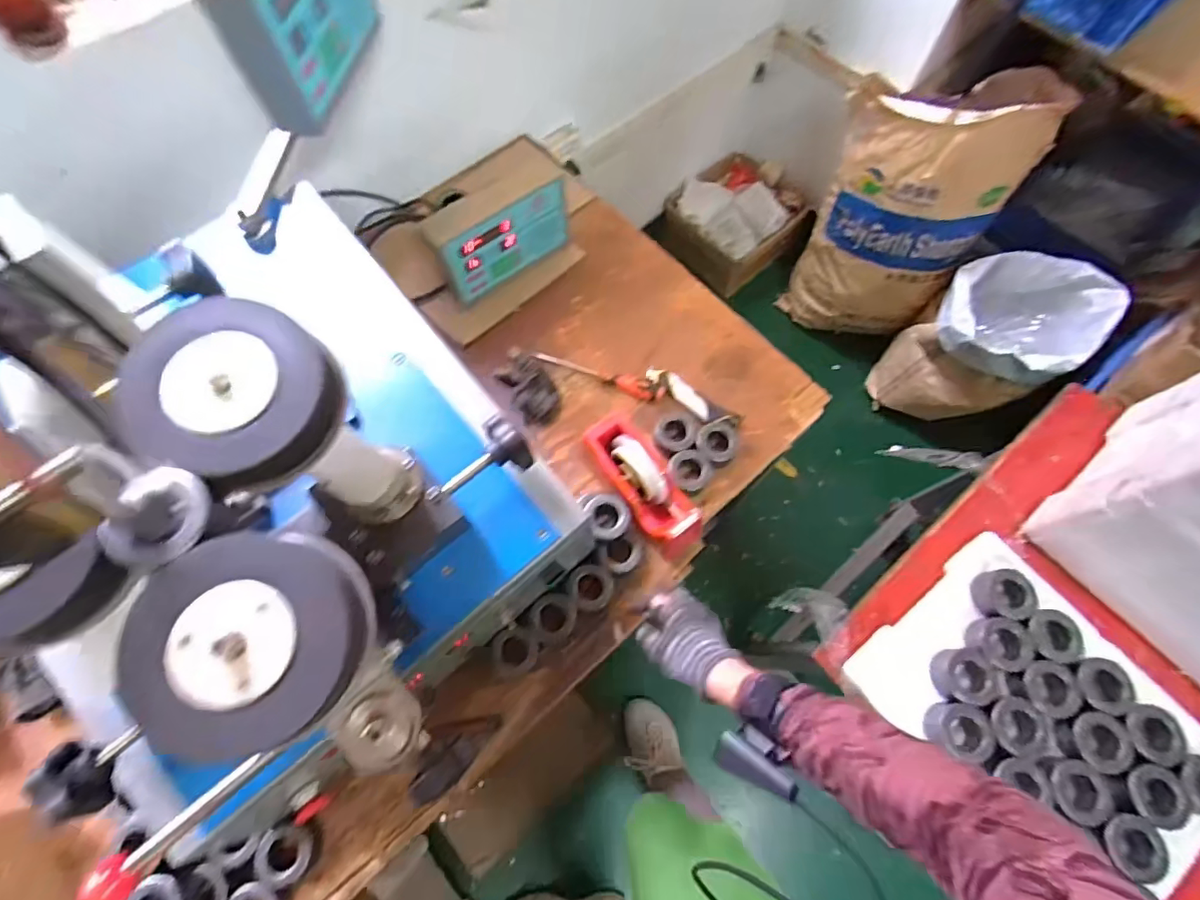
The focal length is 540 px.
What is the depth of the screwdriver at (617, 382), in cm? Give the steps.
Opposite edges: (534, 352), (659, 396)
Real size parallel to the image plane ~ 21.0 cm
Apparent size = sqrt((659 - 534)**2 + (396 - 352)**2) = 133 px
Distance from the camera = focal length * real size / apparent size = 540 * 21.0 / 133 = 85.3 cm
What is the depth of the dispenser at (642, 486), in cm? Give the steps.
Opposite edges: (599, 421), (689, 545)
Real size parallel to the image plane ~ 21.1 cm
Apparent size = sqrt((689 - 599)**2 + (545 - 421)**2) = 153 px
Distance from the camera = focal length * real size / apparent size = 540 * 21.1 / 153 = 74.5 cm
